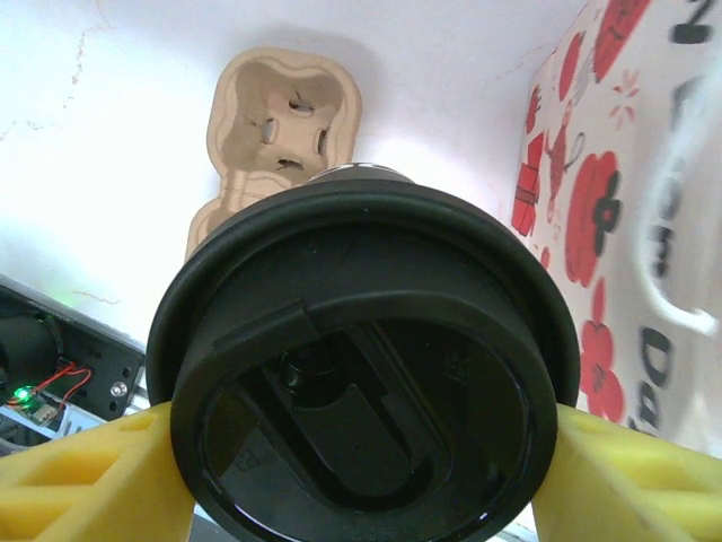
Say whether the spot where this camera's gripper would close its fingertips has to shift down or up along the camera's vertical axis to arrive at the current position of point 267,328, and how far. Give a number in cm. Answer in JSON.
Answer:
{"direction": "up", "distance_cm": 2.5}

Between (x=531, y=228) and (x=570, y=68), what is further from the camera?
(x=531, y=228)

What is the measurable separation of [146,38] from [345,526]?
426mm

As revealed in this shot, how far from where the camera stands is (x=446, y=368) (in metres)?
0.07

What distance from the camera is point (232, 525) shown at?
0.279 feet

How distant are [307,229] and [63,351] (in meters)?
0.42

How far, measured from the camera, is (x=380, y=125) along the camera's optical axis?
0.37m

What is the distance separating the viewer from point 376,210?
0.250ft

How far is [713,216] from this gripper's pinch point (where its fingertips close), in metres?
0.10

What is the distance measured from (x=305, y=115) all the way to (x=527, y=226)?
0.625 ft

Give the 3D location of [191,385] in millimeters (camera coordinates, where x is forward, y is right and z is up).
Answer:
(70, -27, -18)

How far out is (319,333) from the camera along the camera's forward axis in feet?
0.22

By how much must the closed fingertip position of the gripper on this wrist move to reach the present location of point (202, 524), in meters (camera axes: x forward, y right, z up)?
(0.307, -0.144, -0.197)

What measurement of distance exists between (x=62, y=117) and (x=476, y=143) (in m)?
0.36

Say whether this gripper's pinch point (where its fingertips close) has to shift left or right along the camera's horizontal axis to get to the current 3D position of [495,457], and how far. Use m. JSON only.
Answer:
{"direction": "right", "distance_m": 0.024}

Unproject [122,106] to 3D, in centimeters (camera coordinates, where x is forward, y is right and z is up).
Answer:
(38.6, -20.8, 14.4)

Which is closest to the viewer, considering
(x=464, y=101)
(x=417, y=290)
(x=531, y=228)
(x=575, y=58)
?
(x=417, y=290)

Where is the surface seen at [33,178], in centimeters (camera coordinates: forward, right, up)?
(40.0, -29.6, 8.4)

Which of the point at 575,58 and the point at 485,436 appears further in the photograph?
the point at 575,58

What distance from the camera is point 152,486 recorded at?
0.07m

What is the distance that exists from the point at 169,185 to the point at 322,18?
0.19m

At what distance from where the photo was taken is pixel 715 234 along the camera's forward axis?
0.11m

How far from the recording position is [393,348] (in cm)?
7.3

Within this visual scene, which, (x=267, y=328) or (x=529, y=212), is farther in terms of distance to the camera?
(x=529, y=212)

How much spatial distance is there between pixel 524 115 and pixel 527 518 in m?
0.34

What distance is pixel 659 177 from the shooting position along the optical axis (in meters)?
0.13

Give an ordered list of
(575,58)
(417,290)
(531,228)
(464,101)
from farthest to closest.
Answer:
(464,101) → (531,228) → (575,58) → (417,290)
